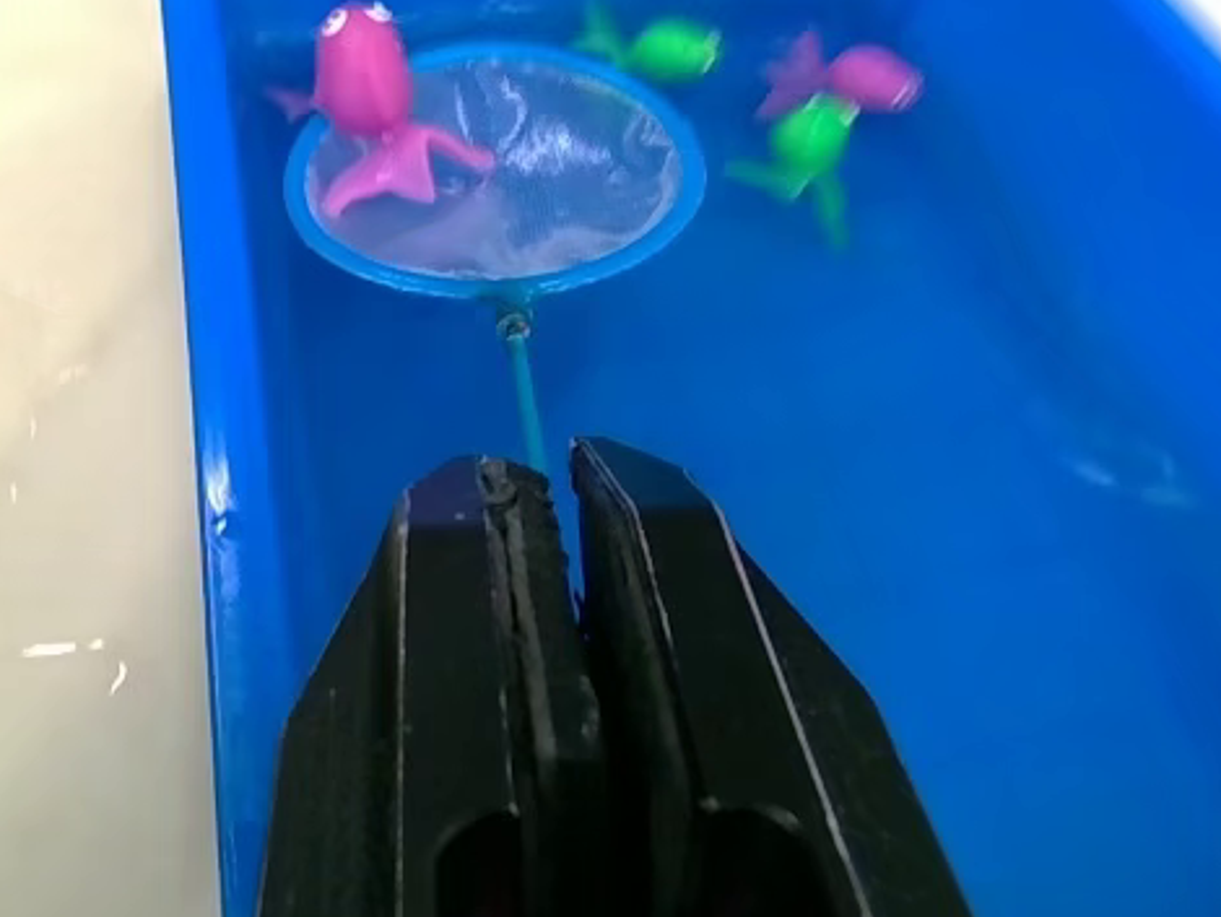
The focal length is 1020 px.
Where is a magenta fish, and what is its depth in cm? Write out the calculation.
Position in the image: (871, 79)
Opposite edges: (767, 76), (913, 68)
Size in pixels = √((913 - 767)² + (76 - 68)²) = 146 px
True size ≈ 3.5 cm
Depth = focal length · true size / size in pixels = 1020 · 3.5 / 146 = 24.5 cm
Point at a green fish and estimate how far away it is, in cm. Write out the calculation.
Position in the image: (674, 48)
Opposite edges: (584, 34), (714, 57)
Size in pixels = √((714 - 584)² + (57 - 34)²) = 132 px
True size ≈ 3.5 cm
Depth = focal length · true size / size in pixels = 1020 · 3.5 / 132 = 27.0 cm
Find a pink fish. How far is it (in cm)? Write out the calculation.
Position in the image: (362, 79)
Opposite edges: (317, 58), (421, 201)
Size in pixels = √((421 - 317)² + (201 - 58)²) = 177 px
True size ≈ 3.5 cm
Depth = focal length · true size / size in pixels = 1020 · 3.5 / 177 = 20.2 cm
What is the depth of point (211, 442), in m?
0.144
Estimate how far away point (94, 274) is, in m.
0.262
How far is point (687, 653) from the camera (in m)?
0.063
